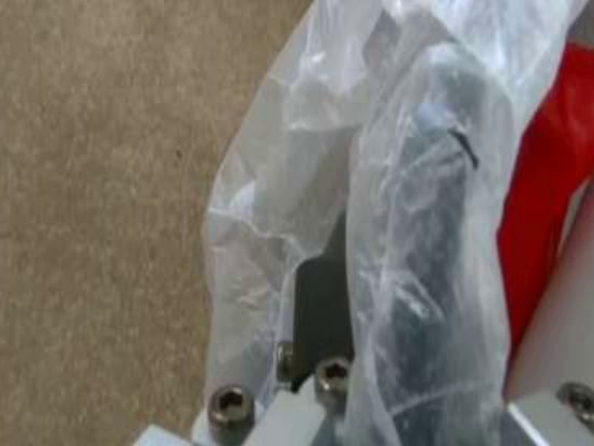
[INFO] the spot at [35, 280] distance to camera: 0.385m
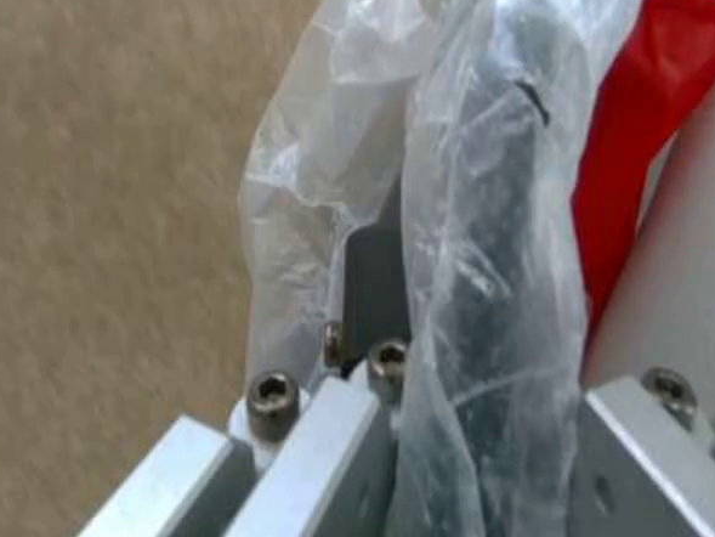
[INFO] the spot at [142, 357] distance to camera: 0.379m
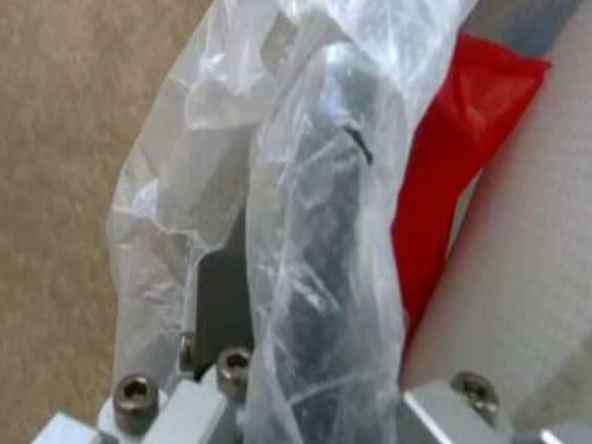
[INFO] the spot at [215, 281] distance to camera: 0.125m
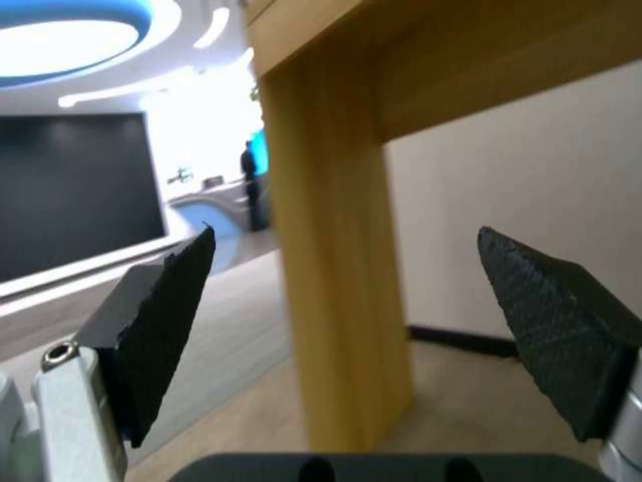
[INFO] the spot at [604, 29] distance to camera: 0.542m
